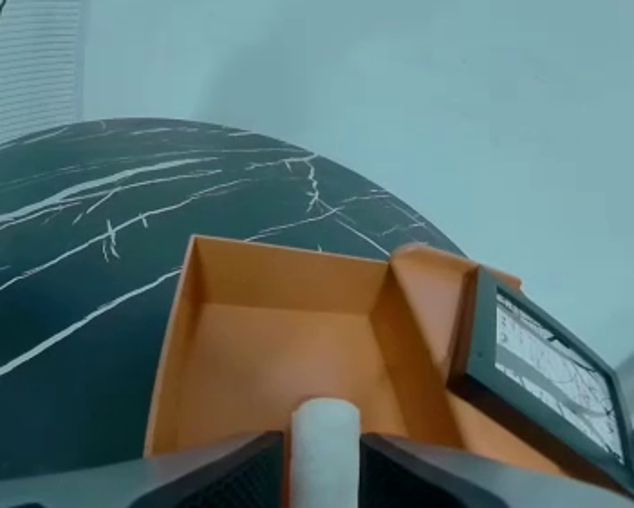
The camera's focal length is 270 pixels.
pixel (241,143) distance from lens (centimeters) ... 48.4
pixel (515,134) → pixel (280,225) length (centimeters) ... 42.1
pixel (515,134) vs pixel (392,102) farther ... pixel (392,102)
